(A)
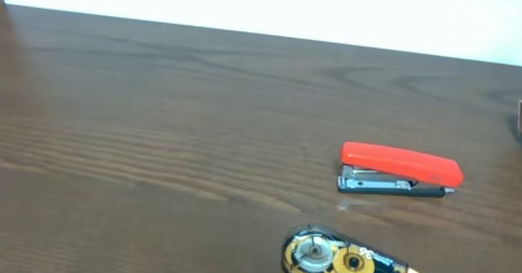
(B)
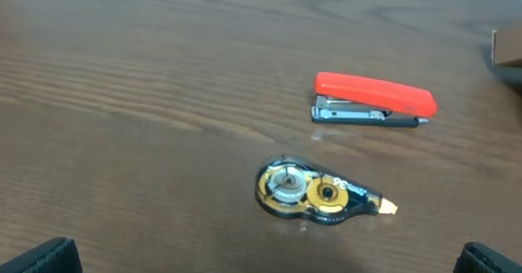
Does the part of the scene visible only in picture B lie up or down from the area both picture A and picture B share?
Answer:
down
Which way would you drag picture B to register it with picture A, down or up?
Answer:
down
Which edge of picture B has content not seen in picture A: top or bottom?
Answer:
bottom
